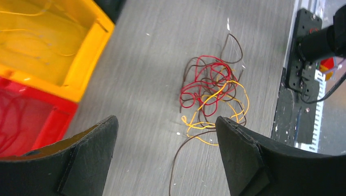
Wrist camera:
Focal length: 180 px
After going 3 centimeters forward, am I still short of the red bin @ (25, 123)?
Yes.
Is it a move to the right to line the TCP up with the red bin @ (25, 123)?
No.
